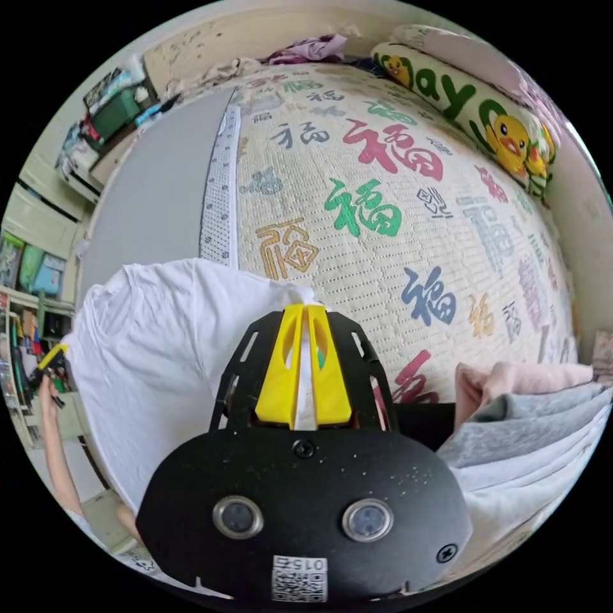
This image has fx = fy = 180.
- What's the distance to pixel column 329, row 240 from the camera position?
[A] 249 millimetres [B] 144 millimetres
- A
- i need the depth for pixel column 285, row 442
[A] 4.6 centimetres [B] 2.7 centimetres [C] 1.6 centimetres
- A
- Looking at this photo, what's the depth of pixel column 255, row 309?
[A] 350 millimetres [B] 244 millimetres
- B
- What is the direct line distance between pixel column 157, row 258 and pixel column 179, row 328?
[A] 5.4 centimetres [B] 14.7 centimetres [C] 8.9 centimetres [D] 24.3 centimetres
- B
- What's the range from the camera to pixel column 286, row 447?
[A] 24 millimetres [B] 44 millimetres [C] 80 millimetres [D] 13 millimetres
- B
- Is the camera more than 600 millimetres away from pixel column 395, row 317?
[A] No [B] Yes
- A
